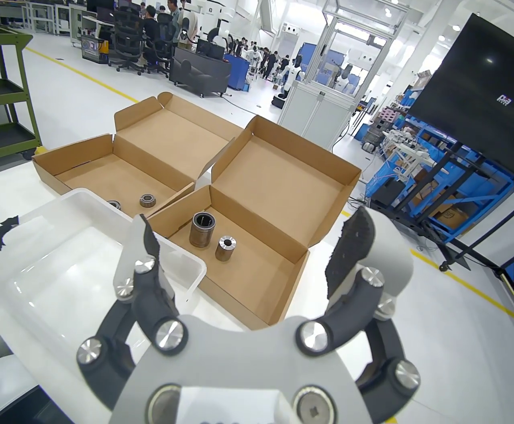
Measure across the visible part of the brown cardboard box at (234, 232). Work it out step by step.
Actual size: about 43.8 cm
Edges: (203, 291), (290, 132)
Size in pixels = sqrt((290 - 203)^2 + (291 - 132)^2) = 181 px
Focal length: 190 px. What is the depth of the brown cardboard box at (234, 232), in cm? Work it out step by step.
Depth = focal length * actual size / size in pixels = 190 * 43.8 / 181 = 46.0 cm
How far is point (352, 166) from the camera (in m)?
0.47
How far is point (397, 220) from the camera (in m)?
1.94
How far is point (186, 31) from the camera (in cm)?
299.3
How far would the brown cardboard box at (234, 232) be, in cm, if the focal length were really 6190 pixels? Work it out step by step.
Depth = focal length * actual size / size in pixels = 6190 * 43.8 / 181 = 1497.9 cm
